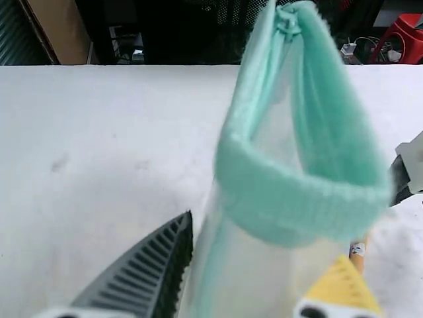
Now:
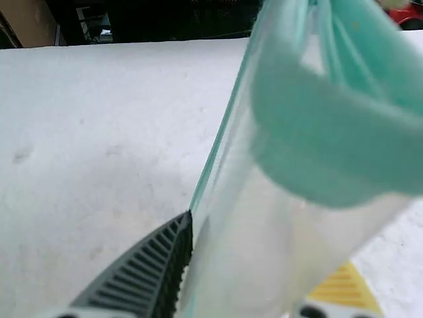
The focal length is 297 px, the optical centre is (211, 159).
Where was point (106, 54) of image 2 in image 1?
[138, 74]
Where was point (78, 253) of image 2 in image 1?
[105, 259]
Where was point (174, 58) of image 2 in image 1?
[201, 80]
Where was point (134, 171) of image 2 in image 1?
[159, 185]
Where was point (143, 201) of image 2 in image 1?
[166, 213]
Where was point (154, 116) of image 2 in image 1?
[180, 134]
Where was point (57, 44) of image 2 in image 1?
[89, 59]
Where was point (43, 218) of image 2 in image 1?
[74, 224]
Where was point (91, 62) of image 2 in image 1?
[125, 81]
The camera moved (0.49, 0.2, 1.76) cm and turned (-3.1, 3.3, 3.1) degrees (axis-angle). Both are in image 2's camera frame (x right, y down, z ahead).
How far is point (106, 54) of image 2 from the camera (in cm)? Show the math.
Match in image 1: (138, 74)
Lens distortion: small
With the camera's turn undone = (138, 74) rotated by (3.1, -3.3, -3.1) degrees = (113, 59)
Shift in x = 113 − 106 = 7 px, too small to triangulate
Estimated depth ≈ 45.1 cm
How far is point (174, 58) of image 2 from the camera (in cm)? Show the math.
Match in image 1: (201, 80)
Lens distortion: small
With the camera's turn undone = (201, 80) rotated by (3.1, -3.3, -3.1) degrees = (179, 63)
Shift in x = 179 − 174 = 5 px, too small to triangulate
Estimated depth ≈ 45.3 cm
